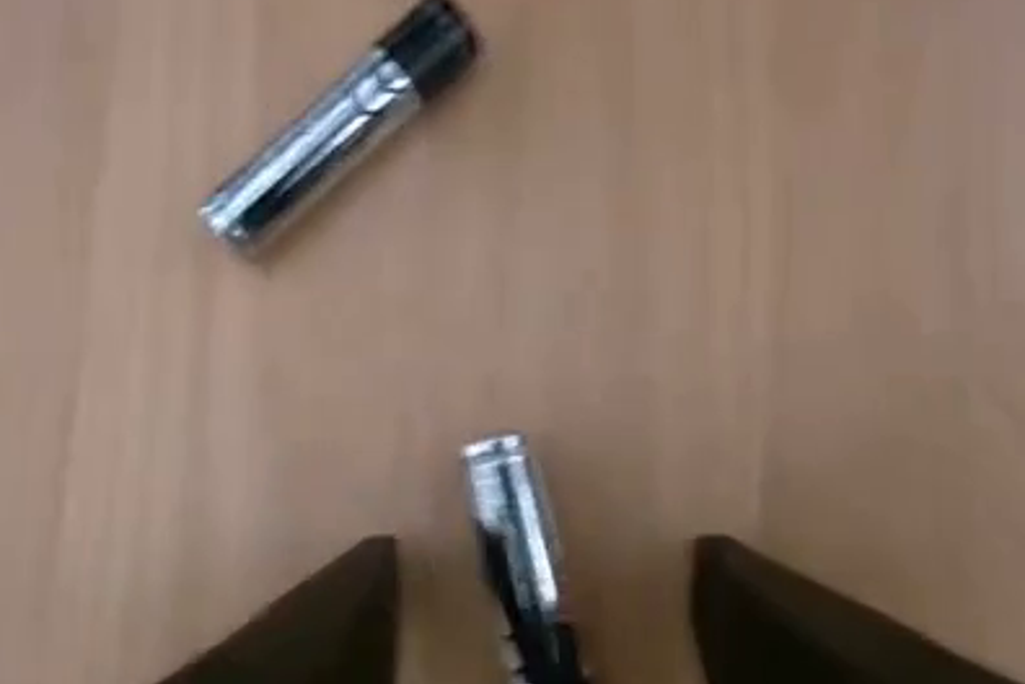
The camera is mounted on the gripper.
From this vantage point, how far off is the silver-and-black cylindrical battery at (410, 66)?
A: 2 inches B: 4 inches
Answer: B
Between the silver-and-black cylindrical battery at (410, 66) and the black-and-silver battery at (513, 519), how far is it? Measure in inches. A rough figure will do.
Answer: 2 inches
